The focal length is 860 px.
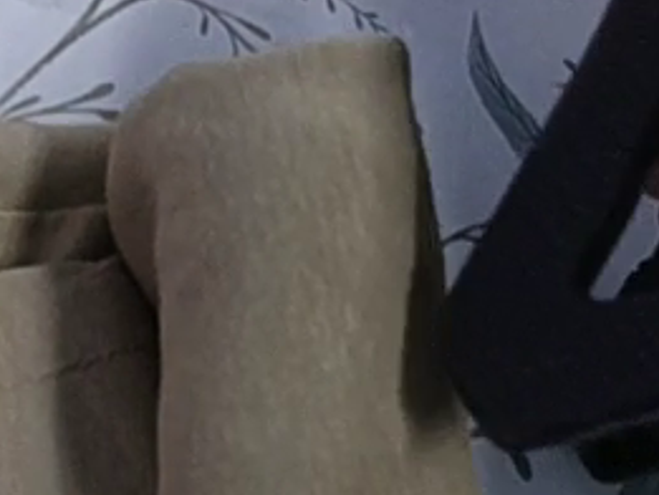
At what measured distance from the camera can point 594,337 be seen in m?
0.071

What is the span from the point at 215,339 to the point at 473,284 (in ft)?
0.084

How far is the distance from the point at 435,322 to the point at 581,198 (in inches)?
0.93

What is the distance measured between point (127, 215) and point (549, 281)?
4.7 centimetres

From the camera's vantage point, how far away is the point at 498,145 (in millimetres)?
142

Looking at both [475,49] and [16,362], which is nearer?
[16,362]

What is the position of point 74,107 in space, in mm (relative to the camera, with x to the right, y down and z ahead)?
(-36, -20, 116)

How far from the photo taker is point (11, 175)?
0.343ft

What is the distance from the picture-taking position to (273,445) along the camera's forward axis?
0.081 metres

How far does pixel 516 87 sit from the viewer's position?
148mm

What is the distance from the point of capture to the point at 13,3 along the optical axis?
4.64 inches

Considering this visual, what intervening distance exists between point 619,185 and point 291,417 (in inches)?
1.47

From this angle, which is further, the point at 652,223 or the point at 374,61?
the point at 652,223

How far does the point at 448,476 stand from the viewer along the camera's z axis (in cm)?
8.7

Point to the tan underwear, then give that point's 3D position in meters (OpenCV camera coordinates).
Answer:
[281, 405], at (-0.005, 0.015, 0.081)

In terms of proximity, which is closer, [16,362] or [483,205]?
[16,362]

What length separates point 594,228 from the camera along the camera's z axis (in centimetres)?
7.2

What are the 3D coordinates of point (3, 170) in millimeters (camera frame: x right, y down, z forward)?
(-41, -10, 104)
